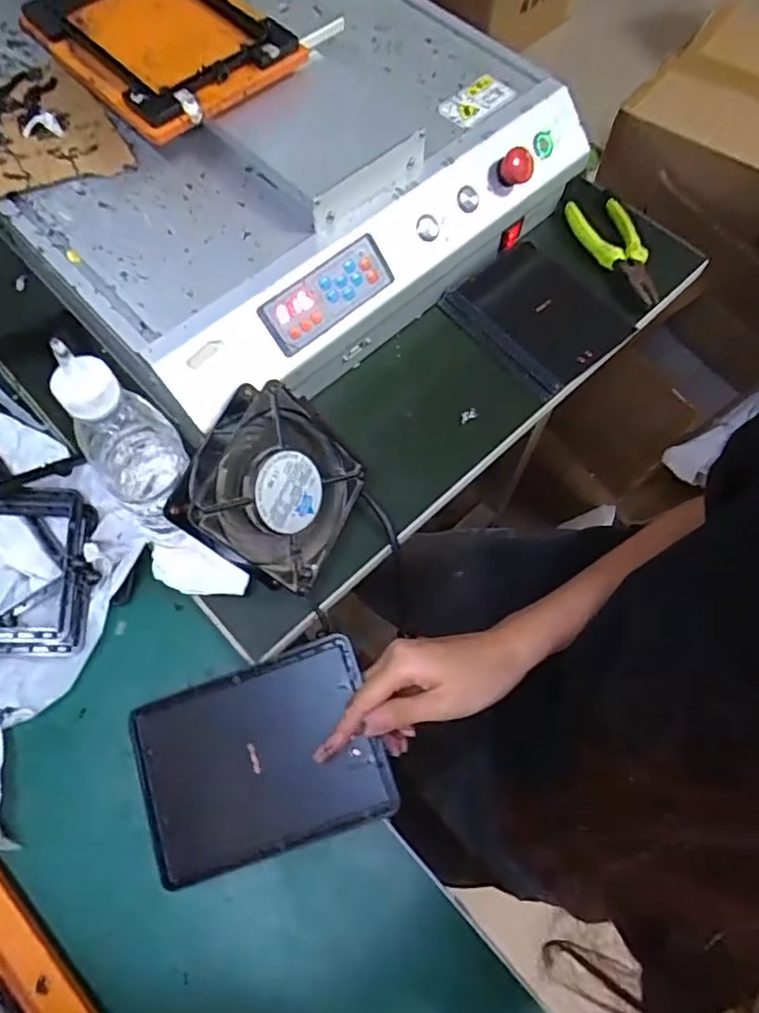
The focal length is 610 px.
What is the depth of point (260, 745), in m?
0.404
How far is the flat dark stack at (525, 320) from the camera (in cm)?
57.9
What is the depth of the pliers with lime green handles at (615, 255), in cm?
60.9
